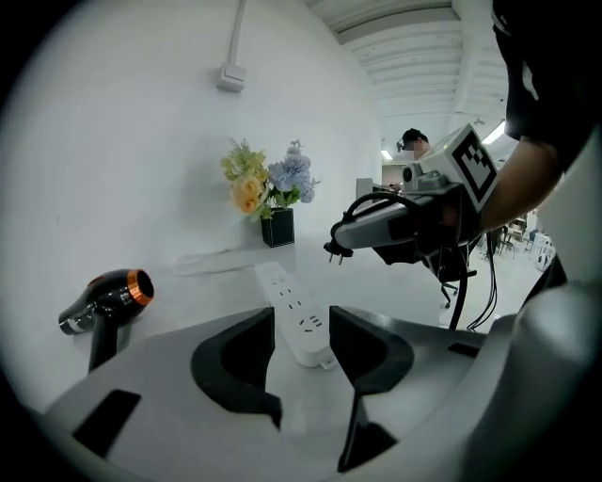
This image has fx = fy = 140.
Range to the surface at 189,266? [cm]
33.4 centimeters

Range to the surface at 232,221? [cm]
44.9 centimeters

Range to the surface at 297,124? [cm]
55.8 centimeters

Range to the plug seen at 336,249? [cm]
15.3 centimeters

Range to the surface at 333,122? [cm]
75.0 centimeters

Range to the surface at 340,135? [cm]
83.7 centimeters

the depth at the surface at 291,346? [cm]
14.9 centimeters

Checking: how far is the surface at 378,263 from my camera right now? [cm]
35.1 centimeters

